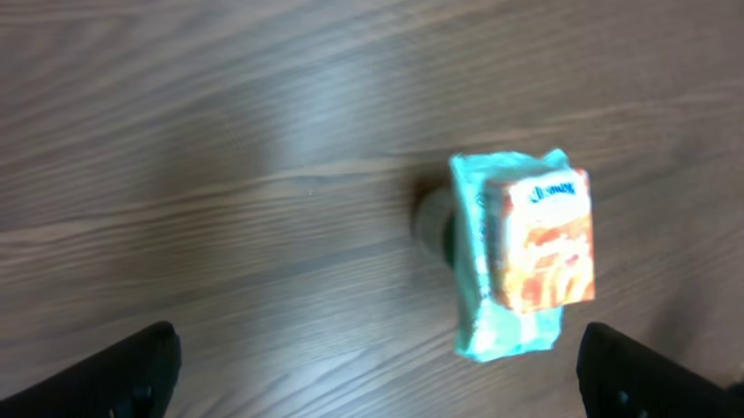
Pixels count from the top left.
Query: If the packet at (500, 332) switched sides relative to the gripper, would it end up on the camera's left?
Result: yes
Query: If the photo is cropped starting at the lower edge, would the packet at (500, 332) be removed before the orange pack?
Result: yes
Query: From the camera's view, if the gripper moved a little rightward, would the space between it and the packet at (500, 332) get smaller or larger?
Result: smaller
Query: Using the usual image convention with the origin at the top-left corner, which has a smaller row index: the orange pack or the packet at (500, 332)?
Result: the orange pack
